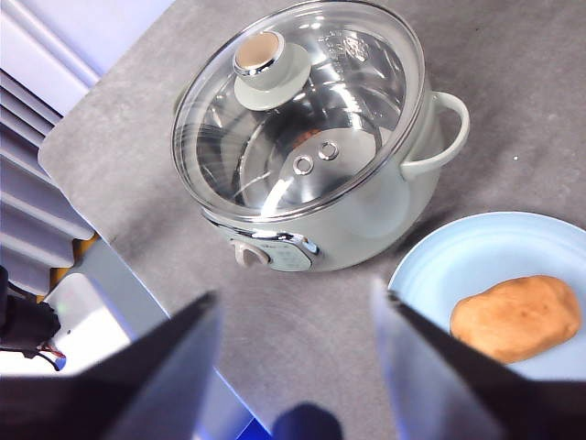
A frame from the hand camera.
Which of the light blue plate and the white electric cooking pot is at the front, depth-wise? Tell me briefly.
The light blue plate is nearer the lens.

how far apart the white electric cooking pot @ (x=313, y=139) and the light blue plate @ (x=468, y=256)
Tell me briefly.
Somewhere around 223 millimetres.

